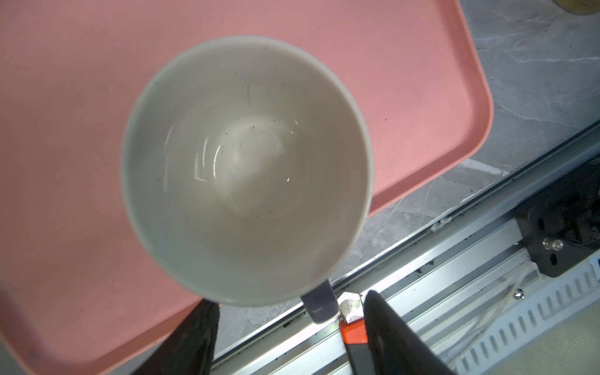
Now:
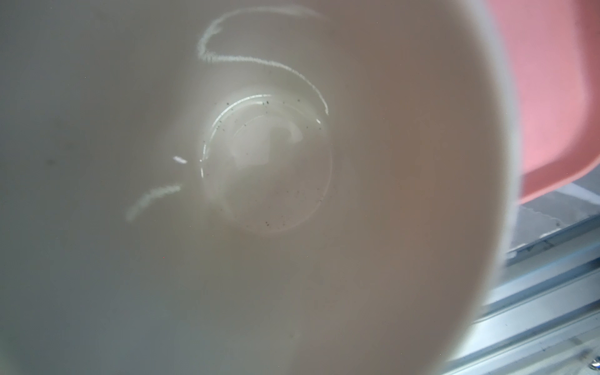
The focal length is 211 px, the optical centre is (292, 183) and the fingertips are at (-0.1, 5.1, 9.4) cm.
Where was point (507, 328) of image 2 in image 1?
[452, 275]
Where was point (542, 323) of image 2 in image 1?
[476, 268]
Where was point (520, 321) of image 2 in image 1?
[460, 268]
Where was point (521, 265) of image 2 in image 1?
[454, 224]
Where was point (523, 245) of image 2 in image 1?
[451, 208]
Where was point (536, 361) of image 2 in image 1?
[476, 298]
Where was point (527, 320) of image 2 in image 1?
[465, 267]
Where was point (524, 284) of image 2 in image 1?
[458, 239]
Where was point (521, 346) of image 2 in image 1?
[464, 289]
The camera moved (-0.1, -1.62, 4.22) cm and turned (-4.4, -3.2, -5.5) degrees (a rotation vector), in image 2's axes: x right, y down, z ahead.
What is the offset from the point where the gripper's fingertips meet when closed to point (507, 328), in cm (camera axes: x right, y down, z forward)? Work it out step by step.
In image 1: (452, 275)
Lens distortion: small
With the camera's turn undone = (452, 275) rotated by (4.4, 3.2, 5.5) degrees = (456, 275)
Disparity in y = 275 - 328 = -53 px
Pixels from centre = 275 - 183 = 92 px
Depth = (focal length * move down - pixels from centre * move ahead) / disparity = (211 * (-1.62) - 92 * 4.22) / (-53) = (-341.82 - 388.24) / (-53) = -730.06 / (-53) = 13.8 cm
Right of the camera ≈ 14.1 cm
Down from the camera ≈ 8.8 cm
From the fingertips = (right, down, depth) - fingertips = (14.1, 8.8, 13.8) - (-0.1, 5.1, 9.4) = (14.2, 3.7, 4.4) cm
If I closed now, would that point be between the fingertips? no
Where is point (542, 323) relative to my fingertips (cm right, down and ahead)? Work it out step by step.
In image 1: (476, 268)
Lens distortion: small
With the camera's turn undone = (476, 268) rotated by (4.4, 3.2, 5.5) degrees = (483, 271)
Disparity in x = 483 - 542 = -59 px
Pixels from centre = 483 - 292 = 191 px
Depth = (focal length * move right - pixels from centre * move ahead) / disparity = (211 * (-0.1) - 191 * 4.22) / (-59) = (-21.1 - 806.02) / (-59) = -827.12 / (-59) = 14.0 cm
Right of the camera ≈ 16.6 cm
Down from the camera ≈ 8.7 cm
From the fingertips = (right, down, depth) - fingertips = (16.6, 8.7, 14.0) - (-0.1, 5.1, 9.4) = (16.7, 3.6, 4.6) cm
If I closed now, would that point be between the fingertips? no
